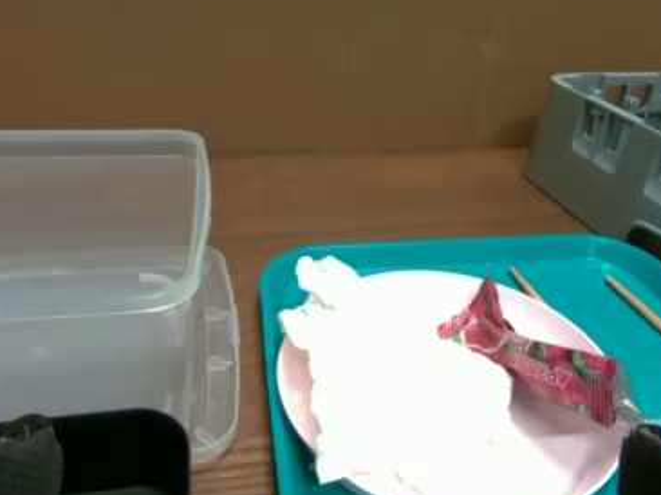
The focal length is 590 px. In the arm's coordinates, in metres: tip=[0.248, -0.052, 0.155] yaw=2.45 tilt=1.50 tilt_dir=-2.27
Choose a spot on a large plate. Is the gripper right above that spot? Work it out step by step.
Large plate: pixel (558, 457)
Going straight down, the gripper lands: below the image
Offset right in the image ≈ 0.121 m
Offset up in the image ≈ 0.134 m
Image right, in the arm's axes = (cos(yaw), sin(yaw)) = (cos(2.45), sin(2.45)) = (-0.770, 0.638)
Image up, in the arm's axes = (-sin(yaw), cos(yaw)) = (-0.638, -0.770)
Move = offset right × image right + offset up × image up = 0.121 × (-0.770, 0.638) + 0.134 × (-0.638, -0.770) = (-0.179, -0.026) m
Goal = tip + move = (0.248, -0.052) + (-0.179, -0.026) = (0.069, -0.078) m
Length of the move = √((-0.179)² + (-0.026)²) = 0.181 m
Lined up (within 0.02 m)? 0.181 ≥ 0.02, so no
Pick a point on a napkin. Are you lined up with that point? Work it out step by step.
Napkin: pixel (387, 391)
Going straight down, the gripper lands: below the image
Offset right in the image ≈ 0.033 m
Offset up in the image ≈ 0.153 m
Image right, in the arm's axes = (cos(yaw), sin(yaw)) = (cos(2.45), sin(2.45)) = (-0.770, 0.638)
Image up, in the arm's axes = (-sin(yaw), cos(yaw)) = (-0.638, -0.770)
Move = offset right × image right + offset up × image up = 0.033 × (-0.770, 0.638) + 0.153 × (-0.638, -0.770) = (-0.123, -0.097) m
Goal = tip + move = (0.248, -0.052) + (-0.123, -0.097) = (0.125, -0.149) m
Length of the move = √((-0.123)² + (-0.097)²) = 0.157 m
Lined up (within 0.02 m)? 0.157 ≥ 0.02, so no
